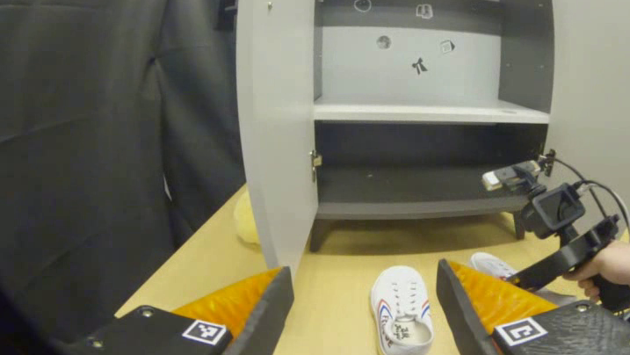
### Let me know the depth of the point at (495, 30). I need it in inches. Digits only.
21

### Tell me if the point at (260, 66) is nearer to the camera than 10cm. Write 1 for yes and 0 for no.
0

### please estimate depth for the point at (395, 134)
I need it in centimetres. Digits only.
69

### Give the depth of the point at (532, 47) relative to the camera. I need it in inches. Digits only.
16

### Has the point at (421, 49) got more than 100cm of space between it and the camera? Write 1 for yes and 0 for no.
0

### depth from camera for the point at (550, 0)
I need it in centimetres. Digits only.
29

